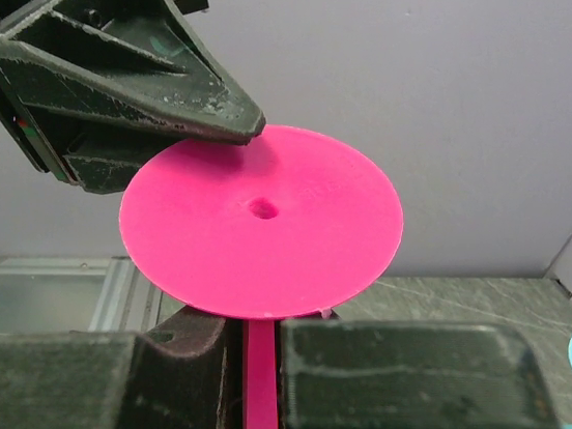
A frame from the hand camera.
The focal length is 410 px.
distance from camera to the point at <392, 115>?
approx. 0.565 meters

Quick one: depth of the point at <520, 25>?
approx. 0.511 meters

how far away is the point at <279, 289> from the camera in this shot
approx. 0.090 meters

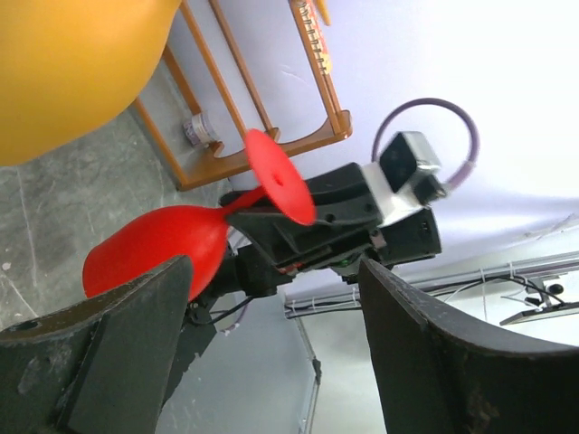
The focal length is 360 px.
distance from camera to the point at <390, 278>?
approx. 0.122 meters

Quick one: depth of the point at <532, 187>?
approx. 0.787 meters

how far away is the point at <419, 409> from the camera in this shot
approx. 0.084 meters

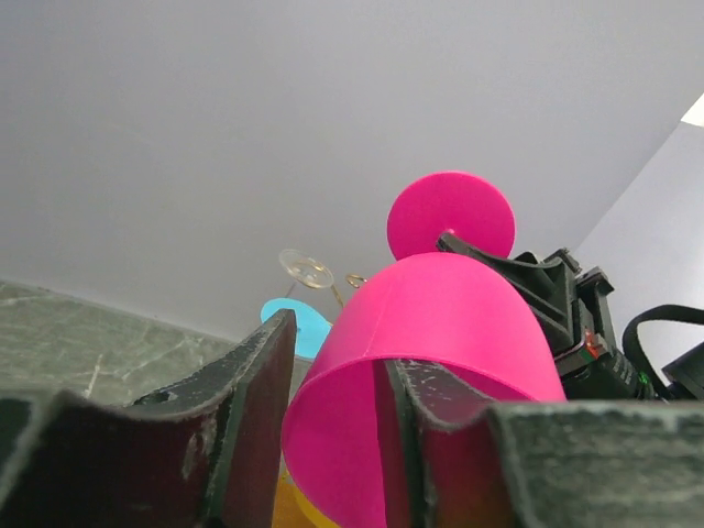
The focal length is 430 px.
distance from camera to the point at <304, 178>?
approx. 0.777 meters

Quick one: depth of the point at <144, 58>?
approx. 0.621 meters

how far away is the point at <567, 73> from the camera in this shot
approx. 0.807 meters

